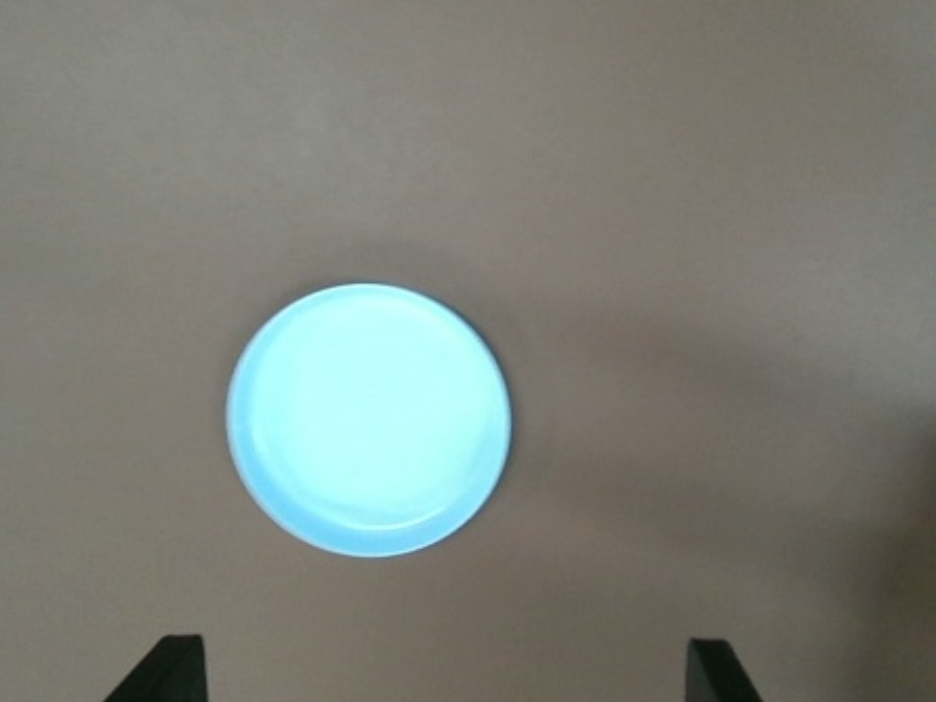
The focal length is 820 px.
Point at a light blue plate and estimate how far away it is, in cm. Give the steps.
Position in the image: (367, 394)
Edges: (228, 420), (510, 420)
Size in the image = 510 - 228 = 282 px
Real size ≈ 18.9 cm
Depth = focal length · real size / size in the image = 820 · 18.9 / 282 = 55.0 cm
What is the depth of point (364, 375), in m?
0.551
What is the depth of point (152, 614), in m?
0.587
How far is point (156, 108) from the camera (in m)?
0.528
